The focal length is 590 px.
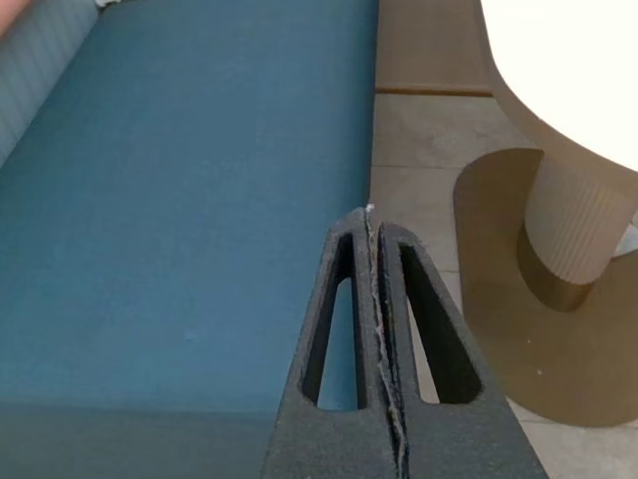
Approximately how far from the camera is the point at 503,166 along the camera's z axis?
1.494m

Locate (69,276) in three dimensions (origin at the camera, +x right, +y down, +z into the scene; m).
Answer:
(-0.283, 0.042, 0.674)

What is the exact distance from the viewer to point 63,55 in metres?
1.012

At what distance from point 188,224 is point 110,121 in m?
0.264

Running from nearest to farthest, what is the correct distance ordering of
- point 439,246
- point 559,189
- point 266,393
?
point 266,393, point 559,189, point 439,246

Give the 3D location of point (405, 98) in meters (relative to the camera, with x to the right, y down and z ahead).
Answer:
(0.253, -0.407, 1.741)

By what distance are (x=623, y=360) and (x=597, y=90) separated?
2.924 feet

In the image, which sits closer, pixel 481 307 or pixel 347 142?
pixel 347 142

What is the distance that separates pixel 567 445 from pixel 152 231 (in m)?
0.821

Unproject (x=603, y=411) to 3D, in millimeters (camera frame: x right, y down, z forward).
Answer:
(512, 310, 1061)

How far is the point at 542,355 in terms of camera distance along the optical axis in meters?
1.133

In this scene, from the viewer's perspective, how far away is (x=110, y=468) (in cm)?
71.7

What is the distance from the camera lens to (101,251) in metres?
0.696

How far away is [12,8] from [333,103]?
0.435 m

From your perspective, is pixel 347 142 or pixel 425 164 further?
pixel 425 164

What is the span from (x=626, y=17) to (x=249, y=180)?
45.8 cm

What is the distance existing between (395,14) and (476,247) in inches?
26.71

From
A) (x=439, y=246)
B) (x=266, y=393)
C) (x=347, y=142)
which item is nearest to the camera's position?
(x=266, y=393)

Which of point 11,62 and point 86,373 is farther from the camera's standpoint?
point 11,62

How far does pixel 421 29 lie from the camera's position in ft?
5.278

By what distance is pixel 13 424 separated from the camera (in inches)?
24.42

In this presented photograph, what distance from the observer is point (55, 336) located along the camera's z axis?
61.8cm

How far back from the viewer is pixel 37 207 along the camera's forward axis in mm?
754
